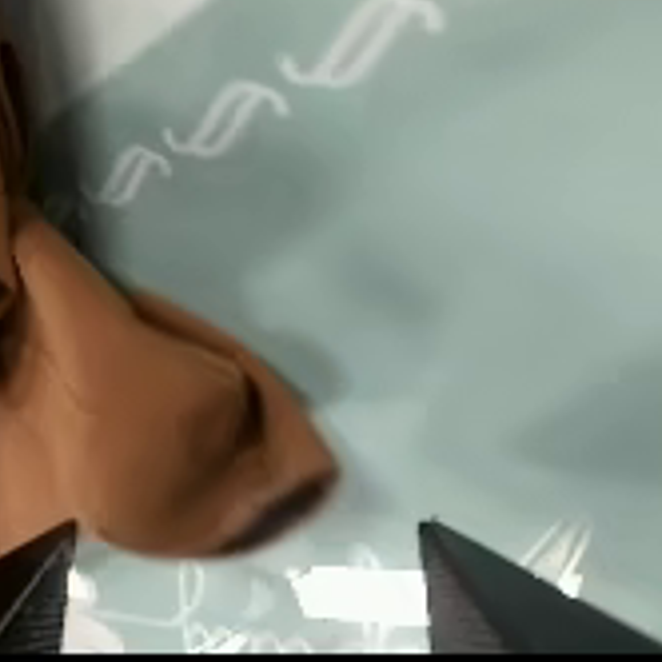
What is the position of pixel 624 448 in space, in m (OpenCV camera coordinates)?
(0.050, 0.020, 0.161)

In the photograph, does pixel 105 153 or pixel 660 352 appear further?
pixel 105 153

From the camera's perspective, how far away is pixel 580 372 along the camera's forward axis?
6.32 inches

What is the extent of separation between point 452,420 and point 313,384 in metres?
0.04

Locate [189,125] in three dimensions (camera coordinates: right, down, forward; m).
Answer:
(-0.030, -0.044, 0.193)

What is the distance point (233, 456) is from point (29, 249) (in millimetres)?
68

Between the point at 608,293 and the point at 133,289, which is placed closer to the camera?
the point at 608,293

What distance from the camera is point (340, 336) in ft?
0.63

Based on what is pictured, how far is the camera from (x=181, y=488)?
0.652 feet

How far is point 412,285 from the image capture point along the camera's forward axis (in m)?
0.17

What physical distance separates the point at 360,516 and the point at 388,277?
2.47 inches

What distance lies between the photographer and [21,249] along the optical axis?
0.21m

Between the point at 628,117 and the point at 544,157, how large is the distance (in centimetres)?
1.4

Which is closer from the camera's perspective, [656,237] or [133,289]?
[656,237]

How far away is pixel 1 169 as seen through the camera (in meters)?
0.21

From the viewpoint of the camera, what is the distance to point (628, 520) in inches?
6.58

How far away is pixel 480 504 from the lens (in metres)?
0.19

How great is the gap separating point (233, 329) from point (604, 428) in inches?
3.40

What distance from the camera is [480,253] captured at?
0.533 feet

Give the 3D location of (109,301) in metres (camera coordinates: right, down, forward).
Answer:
(-0.051, -0.007, 0.207)

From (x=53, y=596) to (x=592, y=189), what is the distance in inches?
4.74
